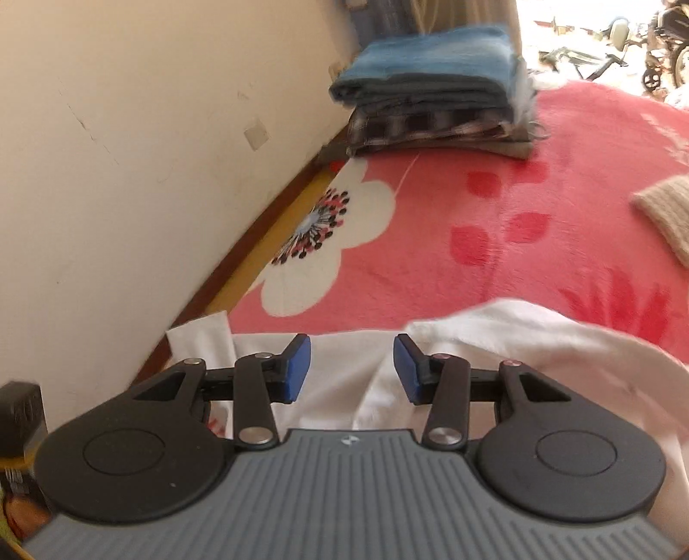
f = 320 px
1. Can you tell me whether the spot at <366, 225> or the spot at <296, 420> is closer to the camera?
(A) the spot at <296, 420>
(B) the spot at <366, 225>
(A) the spot at <296, 420>
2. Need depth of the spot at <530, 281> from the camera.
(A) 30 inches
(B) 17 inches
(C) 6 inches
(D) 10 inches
(D) 10 inches
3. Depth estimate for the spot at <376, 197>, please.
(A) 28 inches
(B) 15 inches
(B) 15 inches
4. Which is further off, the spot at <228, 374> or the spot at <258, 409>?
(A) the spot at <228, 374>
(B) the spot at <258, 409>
(A) the spot at <228, 374>
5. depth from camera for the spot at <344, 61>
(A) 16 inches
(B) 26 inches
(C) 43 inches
(C) 43 inches
